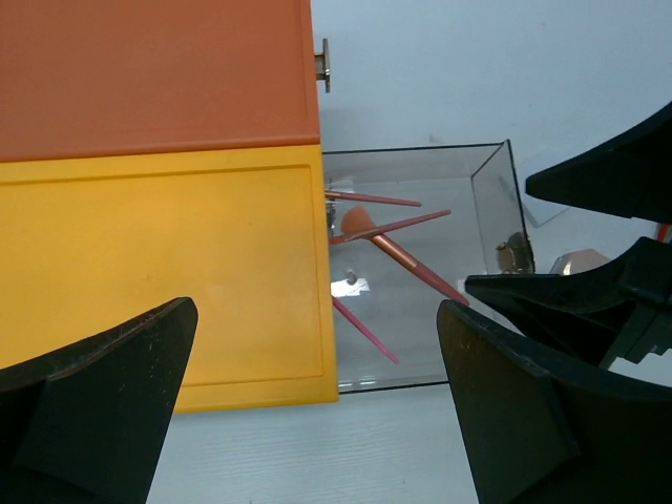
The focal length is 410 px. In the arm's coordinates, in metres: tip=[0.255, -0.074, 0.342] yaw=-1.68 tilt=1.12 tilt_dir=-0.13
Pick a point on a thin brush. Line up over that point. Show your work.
Thin brush: at (362, 328)
Where the gripper would land: (316, 326)
Gap right in the picture ≈ 0.054 m
Gap up in the picture ≈ 0.015 m
Picture right, in the arm's axes = (cos(yaw), sin(yaw)) = (cos(-1.68), sin(-1.68)) = (-0.109, -0.994)
Picture up, in the arm's axes = (-sin(yaw), cos(yaw)) = (0.994, -0.109)
Move = gap right × picture right + gap up × picture up = 0.054 × (-0.109, -0.994) + 0.015 × (0.994, -0.109) = (0.009, -0.055) m
Goal = tip + move = (0.255, -0.074) + (0.009, -0.055) = (0.264, -0.129) m
Length of the move = √(0.009² + (-0.055)²) = 0.056 m
Lined up before the move (within 0.02 m)? 0.056 ≥ 0.02, so no
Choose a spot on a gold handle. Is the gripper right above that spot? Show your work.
Gold handle: at (322, 67)
Where the gripper would land: (316, 326)
Gap right in the picture ≈ 0.004 m
Gap up in the picture ≈ 0.194 m
Picture right, in the arm's axes = (cos(yaw), sin(yaw)) = (cos(-1.68), sin(-1.68)) = (-0.109, -0.994)
Picture up, in the arm's axes = (-sin(yaw), cos(yaw)) = (0.994, -0.109)
Move = gap right × picture right + gap up × picture up = 0.004 × (-0.109, -0.994) + 0.194 × (0.994, -0.109) = (0.192, -0.025) m
Goal = tip + move = (0.255, -0.074) + (0.192, -0.025) = (0.447, -0.099) m
Length of the move = √(0.192² + (-0.025)²) = 0.194 m
Lined up (within 0.02 m)? 0.194 ≥ 0.02, so no
